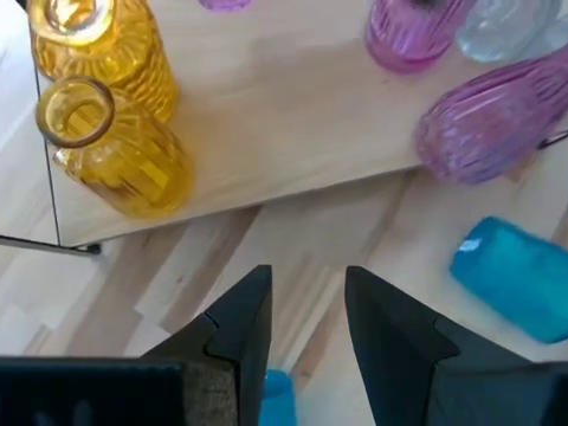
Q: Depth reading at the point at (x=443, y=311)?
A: 309 millimeters
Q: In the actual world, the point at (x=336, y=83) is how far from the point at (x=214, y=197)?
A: 128 millimeters
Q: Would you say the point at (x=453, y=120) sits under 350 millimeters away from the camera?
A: yes
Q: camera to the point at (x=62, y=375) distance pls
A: 33 millimeters
